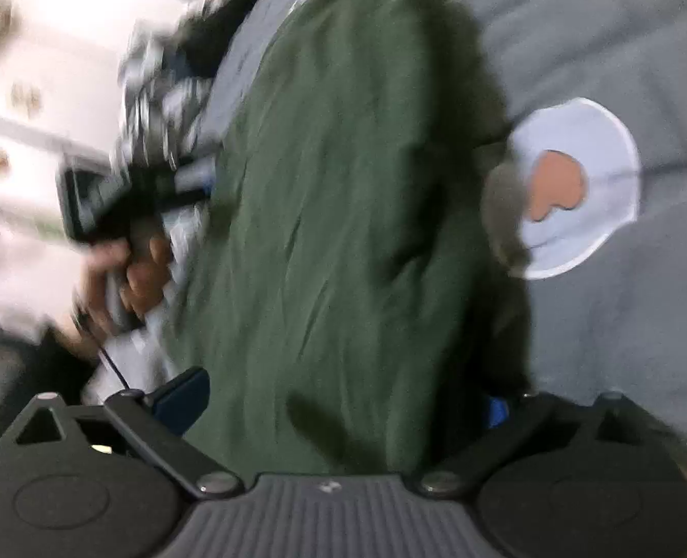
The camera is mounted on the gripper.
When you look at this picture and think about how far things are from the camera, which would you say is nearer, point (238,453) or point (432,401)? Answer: point (432,401)
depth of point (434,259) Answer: 4.5 inches
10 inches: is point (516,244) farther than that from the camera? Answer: no
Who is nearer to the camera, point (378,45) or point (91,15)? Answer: point (378,45)
